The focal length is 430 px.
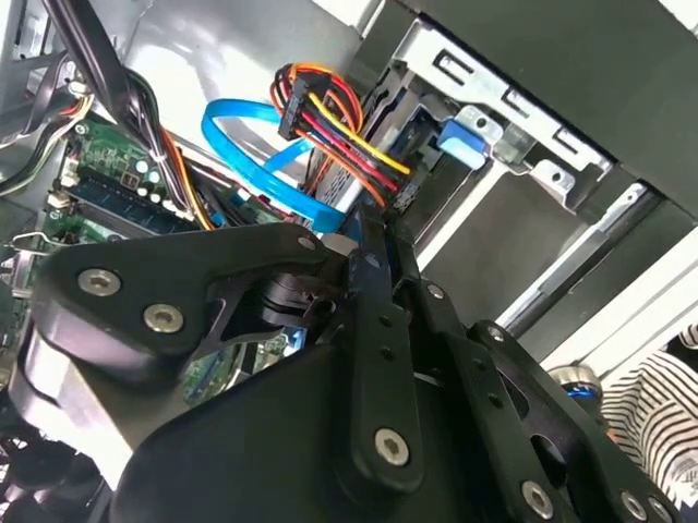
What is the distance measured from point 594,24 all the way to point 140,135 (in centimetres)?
20.8

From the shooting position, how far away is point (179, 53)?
0.27m

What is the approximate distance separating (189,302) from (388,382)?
38 mm

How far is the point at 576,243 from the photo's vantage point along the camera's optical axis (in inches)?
6.27

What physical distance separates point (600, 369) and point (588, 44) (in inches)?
16.00

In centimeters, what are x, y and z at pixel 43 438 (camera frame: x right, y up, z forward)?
(-22.8, -13.5, 32.1)

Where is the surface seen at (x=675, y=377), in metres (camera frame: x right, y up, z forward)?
(0.517, -0.186, 0.672)

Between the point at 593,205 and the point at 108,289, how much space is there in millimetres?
149

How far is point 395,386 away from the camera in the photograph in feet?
0.24

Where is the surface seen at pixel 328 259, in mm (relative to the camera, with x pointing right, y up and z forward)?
(-5, 0, 118)

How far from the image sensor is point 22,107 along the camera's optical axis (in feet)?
0.69

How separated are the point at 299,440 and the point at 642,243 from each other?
145mm

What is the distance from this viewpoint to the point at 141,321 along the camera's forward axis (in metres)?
0.07

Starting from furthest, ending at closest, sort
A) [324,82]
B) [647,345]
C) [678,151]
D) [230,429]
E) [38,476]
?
[647,345] → [38,476] → [324,82] → [678,151] → [230,429]

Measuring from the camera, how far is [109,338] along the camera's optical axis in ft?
0.21

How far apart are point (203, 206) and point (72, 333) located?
203 millimetres

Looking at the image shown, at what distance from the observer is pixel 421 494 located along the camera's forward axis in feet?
0.22

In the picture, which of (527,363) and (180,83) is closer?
(527,363)

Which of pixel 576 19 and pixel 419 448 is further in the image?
pixel 576 19

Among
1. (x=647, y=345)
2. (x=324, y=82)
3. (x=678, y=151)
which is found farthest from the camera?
(x=647, y=345)

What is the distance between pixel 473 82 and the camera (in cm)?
12.7

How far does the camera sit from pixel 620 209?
0.15 metres

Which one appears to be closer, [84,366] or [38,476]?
[84,366]
